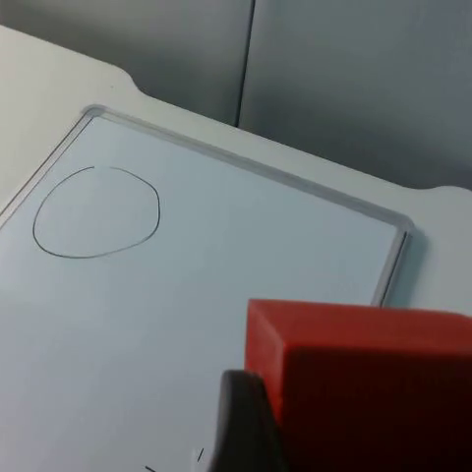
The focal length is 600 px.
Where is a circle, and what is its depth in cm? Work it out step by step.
Location: (96, 212)
Edge pixels: (36, 212), (160, 212)
Apparent size = 160 - 36 = 124 px
Physical size ≈ 13.0 cm
Distance = focal length × physical size / apparent size = 600 × 13.0 / 124 = 62.9 cm
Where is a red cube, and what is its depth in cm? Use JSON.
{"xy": [369, 378], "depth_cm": 9.5}
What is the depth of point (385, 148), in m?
0.708
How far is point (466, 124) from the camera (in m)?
0.638
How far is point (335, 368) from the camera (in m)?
0.095
